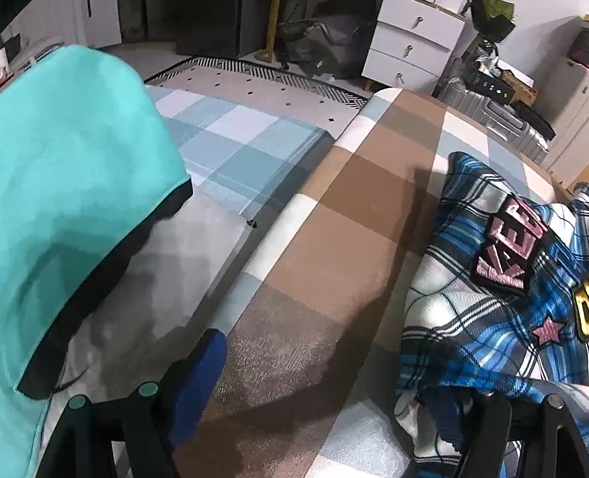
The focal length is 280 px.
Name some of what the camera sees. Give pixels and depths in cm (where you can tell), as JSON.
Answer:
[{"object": "suitcase", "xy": [492, 109], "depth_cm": 63.9}, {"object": "checked cover", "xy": [337, 248], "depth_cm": 14.0}, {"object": "patterned rug", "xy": [269, 83]}, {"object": "teal cloth", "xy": [47, 181]}]

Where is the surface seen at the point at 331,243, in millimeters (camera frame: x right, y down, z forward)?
(19, 2, 141)

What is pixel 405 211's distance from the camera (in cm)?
16.0

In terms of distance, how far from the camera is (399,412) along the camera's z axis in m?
0.09

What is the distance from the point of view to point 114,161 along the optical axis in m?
0.12

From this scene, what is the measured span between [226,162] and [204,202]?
0.09 m

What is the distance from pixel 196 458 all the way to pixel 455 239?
15.6 centimetres

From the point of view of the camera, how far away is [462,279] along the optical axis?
10.5 centimetres

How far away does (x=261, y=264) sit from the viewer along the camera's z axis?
13.1 centimetres

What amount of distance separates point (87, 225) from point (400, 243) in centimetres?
16.5

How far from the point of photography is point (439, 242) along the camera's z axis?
122 mm

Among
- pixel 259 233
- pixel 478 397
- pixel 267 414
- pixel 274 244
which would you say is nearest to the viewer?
pixel 478 397

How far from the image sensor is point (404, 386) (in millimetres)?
92

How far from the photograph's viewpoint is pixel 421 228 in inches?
6.08

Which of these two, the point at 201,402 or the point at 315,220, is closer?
the point at 201,402

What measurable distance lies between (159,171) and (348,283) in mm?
118

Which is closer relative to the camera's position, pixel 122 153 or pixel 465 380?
pixel 465 380

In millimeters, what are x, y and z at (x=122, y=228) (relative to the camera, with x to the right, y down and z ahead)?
(-88, -7, 120)
